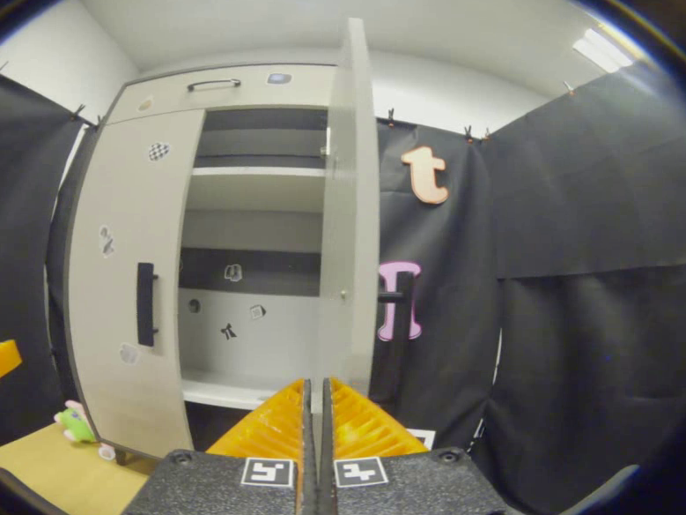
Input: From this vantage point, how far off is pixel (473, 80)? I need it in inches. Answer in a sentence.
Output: In this image, the depth of pixel (473, 80) is roughly 48.1 inches.
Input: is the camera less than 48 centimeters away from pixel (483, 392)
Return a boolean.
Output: False
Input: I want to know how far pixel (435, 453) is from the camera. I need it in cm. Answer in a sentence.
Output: The estimated depth of pixel (435, 453) from the camera is 6.1 centimeters.
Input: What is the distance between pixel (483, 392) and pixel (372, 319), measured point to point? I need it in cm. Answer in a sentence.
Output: A straight line from pixel (483, 392) to pixel (372, 319) would be 115.8 centimeters long.
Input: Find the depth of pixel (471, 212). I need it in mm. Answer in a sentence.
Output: Seen from the camera, pixel (471, 212) lies at a depth of 1050 millimeters.
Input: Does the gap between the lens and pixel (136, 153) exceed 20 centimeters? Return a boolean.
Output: True
